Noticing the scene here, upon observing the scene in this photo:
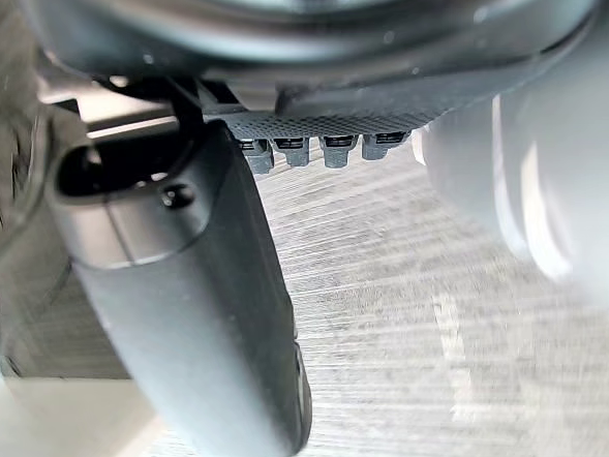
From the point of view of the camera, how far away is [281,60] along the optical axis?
4.9 centimetres

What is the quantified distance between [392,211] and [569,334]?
1.247ft

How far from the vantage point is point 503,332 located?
0.59 metres

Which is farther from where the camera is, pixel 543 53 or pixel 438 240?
pixel 438 240

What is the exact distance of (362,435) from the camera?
2.654 feet

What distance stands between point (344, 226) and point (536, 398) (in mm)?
507

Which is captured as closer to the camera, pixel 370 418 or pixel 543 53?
pixel 543 53

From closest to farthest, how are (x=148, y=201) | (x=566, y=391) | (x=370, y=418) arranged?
(x=148, y=201), (x=566, y=391), (x=370, y=418)

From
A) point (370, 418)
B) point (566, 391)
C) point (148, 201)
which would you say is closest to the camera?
point (148, 201)

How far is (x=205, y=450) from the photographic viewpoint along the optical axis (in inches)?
2.60

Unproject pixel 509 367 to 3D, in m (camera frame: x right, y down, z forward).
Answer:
(0.403, 0.274, 0.604)

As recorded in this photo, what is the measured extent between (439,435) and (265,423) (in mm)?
850

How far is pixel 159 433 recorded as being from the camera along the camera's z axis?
79.9 centimetres

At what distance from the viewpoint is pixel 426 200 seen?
0.57 meters

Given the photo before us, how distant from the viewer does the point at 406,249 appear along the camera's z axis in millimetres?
610

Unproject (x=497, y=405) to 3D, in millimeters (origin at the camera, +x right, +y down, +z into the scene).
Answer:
(403, 370, 639)

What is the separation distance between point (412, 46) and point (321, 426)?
989mm

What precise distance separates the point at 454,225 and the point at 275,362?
56.9cm

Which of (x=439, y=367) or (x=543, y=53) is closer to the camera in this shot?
(x=543, y=53)

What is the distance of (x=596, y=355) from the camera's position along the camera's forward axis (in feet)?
1.76

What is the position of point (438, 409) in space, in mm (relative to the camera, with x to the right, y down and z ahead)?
(303, 409, 697)

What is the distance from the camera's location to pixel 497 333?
0.59 meters

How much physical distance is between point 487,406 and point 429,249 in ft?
1.22
